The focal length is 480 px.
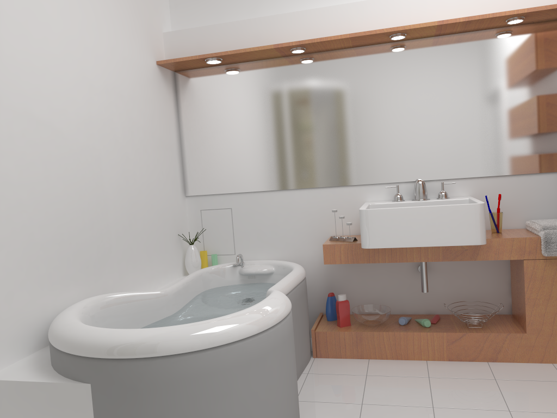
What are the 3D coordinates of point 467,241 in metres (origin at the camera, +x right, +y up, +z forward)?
(0.99, -0.17, 2.54)

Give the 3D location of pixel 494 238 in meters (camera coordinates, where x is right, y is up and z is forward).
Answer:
(1.20, -0.16, 2.68)

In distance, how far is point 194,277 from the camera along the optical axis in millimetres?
3005

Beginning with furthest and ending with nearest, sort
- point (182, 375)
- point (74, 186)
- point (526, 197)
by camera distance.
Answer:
point (526, 197) → point (74, 186) → point (182, 375)

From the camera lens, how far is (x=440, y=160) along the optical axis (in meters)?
3.04

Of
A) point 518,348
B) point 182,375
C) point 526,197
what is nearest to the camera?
point 182,375

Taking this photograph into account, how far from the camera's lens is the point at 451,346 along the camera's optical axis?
9.14 ft

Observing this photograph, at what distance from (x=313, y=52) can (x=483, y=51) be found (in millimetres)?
1045

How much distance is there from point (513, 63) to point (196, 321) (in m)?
2.37

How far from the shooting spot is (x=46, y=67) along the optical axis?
2.17 meters

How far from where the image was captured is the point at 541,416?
214cm

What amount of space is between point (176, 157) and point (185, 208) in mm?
372

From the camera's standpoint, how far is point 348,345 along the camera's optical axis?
293 centimetres

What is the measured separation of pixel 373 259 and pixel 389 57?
50.7 inches

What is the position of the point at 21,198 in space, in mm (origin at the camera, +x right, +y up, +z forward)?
(-1056, 41, 1982)

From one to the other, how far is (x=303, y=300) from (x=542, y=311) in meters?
1.32

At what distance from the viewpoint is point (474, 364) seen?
8.93 ft

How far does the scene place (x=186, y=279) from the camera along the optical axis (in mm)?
2902

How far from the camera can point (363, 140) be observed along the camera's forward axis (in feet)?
10.3

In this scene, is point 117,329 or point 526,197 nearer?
point 117,329

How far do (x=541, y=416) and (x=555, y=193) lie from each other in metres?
1.37

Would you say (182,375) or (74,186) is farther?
(74,186)

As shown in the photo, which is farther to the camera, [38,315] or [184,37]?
[184,37]
